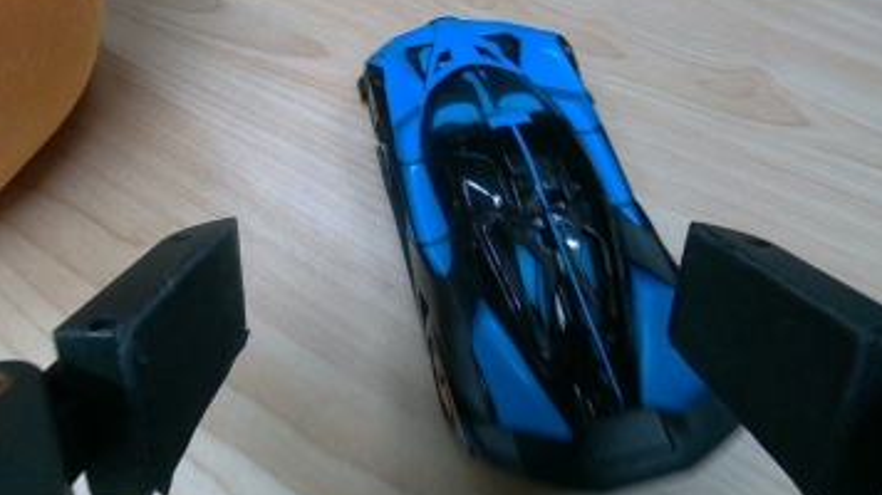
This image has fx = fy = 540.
If the robot turned its wrist camera as little as possible so that the blue toy car ended up dead centre, would it turn right or left?
=> right
Suppose two copies of the blue toy car slid sideways at the same speed in opposite directions. Which way, right or left, is the one that exits the photo first going?
=> right
